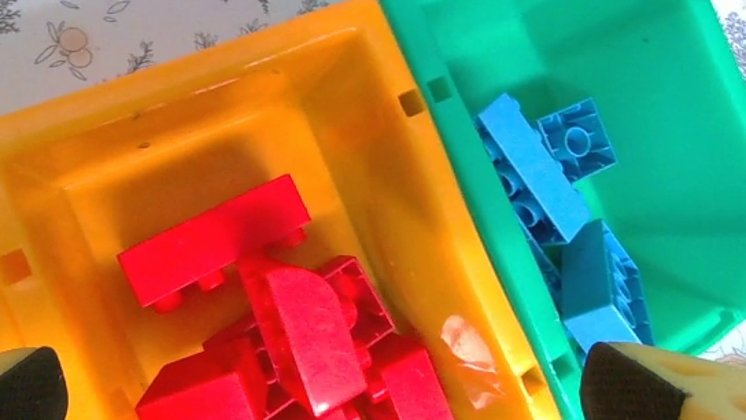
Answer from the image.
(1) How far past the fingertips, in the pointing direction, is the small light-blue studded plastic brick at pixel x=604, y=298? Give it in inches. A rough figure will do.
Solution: 3 in
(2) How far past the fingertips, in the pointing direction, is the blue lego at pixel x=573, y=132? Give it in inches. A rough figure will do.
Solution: 6 in
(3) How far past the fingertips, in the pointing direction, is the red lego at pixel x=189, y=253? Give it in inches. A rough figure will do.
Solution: 3 in
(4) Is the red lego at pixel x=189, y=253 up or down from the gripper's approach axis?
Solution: down
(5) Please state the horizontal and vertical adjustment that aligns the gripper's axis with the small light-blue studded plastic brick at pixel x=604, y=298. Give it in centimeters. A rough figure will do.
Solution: 10 cm to the right, 5 cm down
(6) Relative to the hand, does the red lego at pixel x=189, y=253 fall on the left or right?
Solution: left
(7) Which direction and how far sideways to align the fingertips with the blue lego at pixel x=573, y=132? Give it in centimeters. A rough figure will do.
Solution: 11 cm to the right
